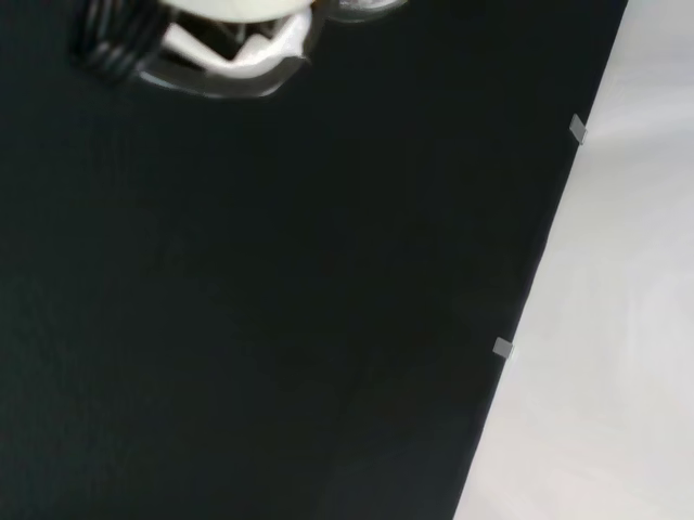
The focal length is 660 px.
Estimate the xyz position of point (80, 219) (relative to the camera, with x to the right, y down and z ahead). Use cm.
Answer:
(-13.4, -2.1, 33.3)

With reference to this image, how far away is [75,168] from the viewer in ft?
1.067

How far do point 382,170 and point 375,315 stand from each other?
0.121 metres

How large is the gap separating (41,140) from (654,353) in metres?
0.552

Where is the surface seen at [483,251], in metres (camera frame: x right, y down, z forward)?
(0.132, -0.009, 0.658)

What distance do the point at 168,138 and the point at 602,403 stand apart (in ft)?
1.608

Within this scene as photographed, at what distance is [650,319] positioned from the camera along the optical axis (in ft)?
2.102

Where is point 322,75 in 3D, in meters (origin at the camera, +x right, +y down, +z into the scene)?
(-0.018, -0.122, 0.436)

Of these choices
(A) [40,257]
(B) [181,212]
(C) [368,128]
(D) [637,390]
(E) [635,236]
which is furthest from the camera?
(E) [635,236]

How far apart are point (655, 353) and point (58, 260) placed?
530 millimetres

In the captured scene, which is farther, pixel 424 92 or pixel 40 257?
pixel 424 92

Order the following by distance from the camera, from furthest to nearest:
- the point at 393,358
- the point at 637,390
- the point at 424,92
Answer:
1. the point at 637,390
2. the point at 393,358
3. the point at 424,92

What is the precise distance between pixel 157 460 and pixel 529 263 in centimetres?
47.9

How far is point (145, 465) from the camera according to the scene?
0.399m

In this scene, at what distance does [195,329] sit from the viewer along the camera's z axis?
1.327ft

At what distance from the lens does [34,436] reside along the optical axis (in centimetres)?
34.0

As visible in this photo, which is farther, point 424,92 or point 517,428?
point 517,428

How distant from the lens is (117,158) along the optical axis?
341 mm

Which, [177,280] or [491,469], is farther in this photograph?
[491,469]

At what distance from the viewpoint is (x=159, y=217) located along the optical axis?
0.367 m

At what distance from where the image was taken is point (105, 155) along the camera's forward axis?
33.5 centimetres

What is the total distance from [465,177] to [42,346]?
39.0 cm

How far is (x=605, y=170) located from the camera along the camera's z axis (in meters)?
0.729
